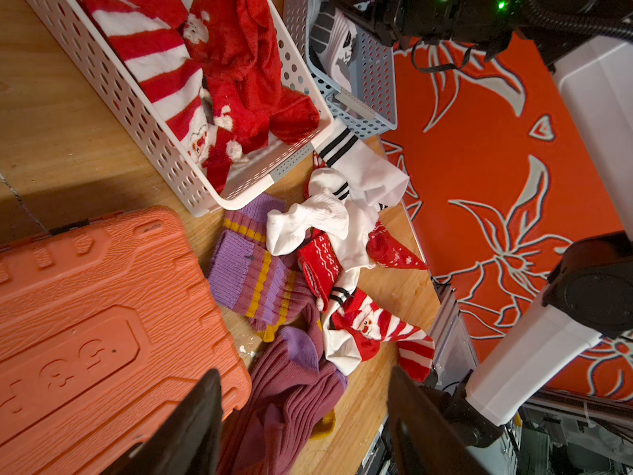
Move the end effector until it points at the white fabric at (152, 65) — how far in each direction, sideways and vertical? 12.4 cm to the left, then 10.2 cm up
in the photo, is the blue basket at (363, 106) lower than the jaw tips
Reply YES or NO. NO
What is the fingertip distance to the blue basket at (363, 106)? 40.2 cm
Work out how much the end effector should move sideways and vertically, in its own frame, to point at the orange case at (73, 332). 15.3 cm to the left, then 4.9 cm down
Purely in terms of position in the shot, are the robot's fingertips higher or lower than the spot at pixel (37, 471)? higher
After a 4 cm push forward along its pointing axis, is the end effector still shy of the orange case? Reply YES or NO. YES
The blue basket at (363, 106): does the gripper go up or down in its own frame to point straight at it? up
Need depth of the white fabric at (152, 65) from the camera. 21.8 cm
